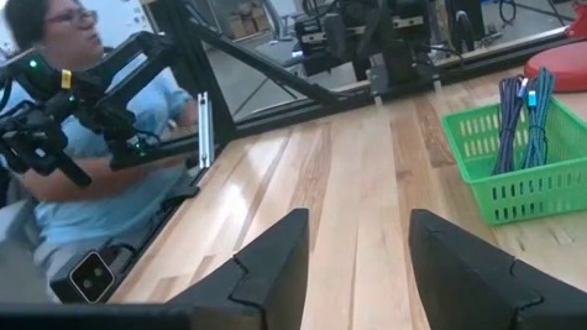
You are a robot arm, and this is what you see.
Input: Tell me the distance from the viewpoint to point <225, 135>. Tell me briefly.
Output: Estimated at 815 millimeters.
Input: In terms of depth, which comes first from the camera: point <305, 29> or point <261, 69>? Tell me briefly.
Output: Going with point <305, 29>.
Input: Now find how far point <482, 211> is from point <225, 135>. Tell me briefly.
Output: It comes to 578 millimeters.
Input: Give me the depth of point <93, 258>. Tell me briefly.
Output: Around 442 millimeters.
